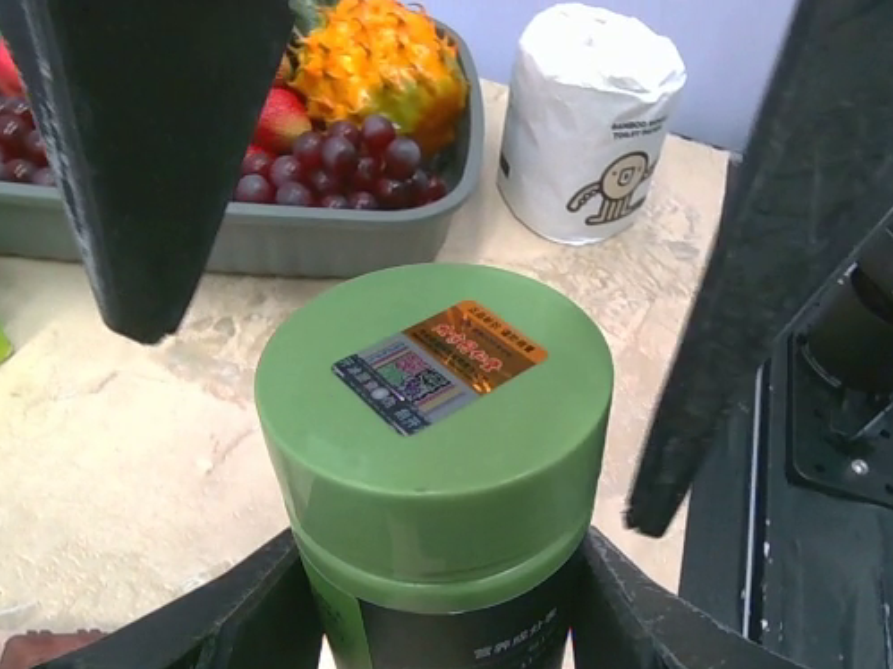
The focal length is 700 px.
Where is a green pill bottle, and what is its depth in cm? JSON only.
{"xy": [433, 396], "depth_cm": 9.2}
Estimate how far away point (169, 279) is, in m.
0.122
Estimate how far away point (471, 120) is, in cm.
44.2
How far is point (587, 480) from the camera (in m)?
0.096
